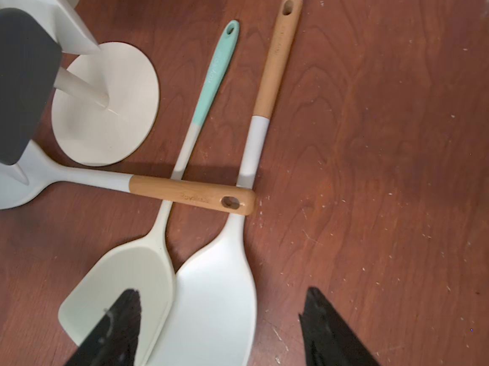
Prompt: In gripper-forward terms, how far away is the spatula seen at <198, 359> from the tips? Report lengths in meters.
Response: 0.070

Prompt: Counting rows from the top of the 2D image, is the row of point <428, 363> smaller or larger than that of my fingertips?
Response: larger

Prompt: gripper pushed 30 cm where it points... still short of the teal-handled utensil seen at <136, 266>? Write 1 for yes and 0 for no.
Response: 0

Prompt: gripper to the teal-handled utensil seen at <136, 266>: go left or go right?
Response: left

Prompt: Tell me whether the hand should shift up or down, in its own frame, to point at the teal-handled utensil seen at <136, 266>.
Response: down

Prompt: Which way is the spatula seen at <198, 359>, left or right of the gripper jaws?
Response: left

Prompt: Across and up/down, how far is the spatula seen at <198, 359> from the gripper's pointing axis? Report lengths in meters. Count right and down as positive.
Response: (-0.020, 0.159)

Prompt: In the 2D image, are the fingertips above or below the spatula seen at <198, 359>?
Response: above

